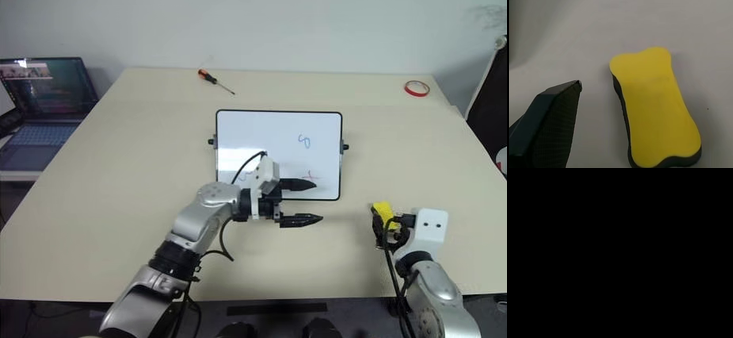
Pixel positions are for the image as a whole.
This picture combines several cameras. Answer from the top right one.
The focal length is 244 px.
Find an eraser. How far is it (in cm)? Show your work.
Pixel: (652, 107)
Opposite edges: (624, 118), (685, 104)
Apparent span = √((685 − 624)² + (118 − 104)²) = 63 px
True span ≈ 3.3 cm
Depth = focal length × true span ÷ apparent span = 244 × 3.3 ÷ 63 = 12.8 cm
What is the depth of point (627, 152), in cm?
13.1
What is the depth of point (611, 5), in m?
0.197
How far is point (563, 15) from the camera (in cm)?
19.3
